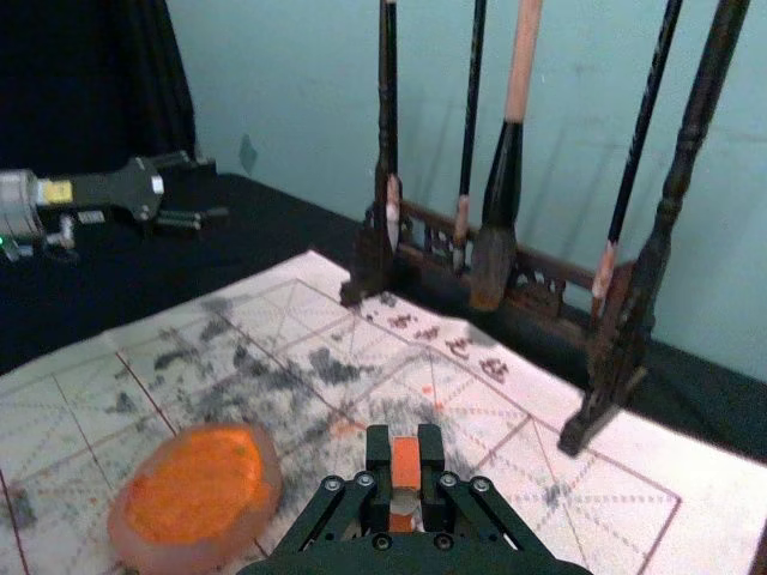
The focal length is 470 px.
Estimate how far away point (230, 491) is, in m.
0.278
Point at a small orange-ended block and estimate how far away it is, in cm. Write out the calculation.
Location: (405, 452)
Opposite edges: (406, 437), (406, 488)
Size in pixels = 488 - 437 = 51 px
True size ≈ 1.5 cm
Distance from the camera = focal length · true size / size in pixels = 470 · 1.5 / 51 = 13.8 cm
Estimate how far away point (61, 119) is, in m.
0.848
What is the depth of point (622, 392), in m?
0.330
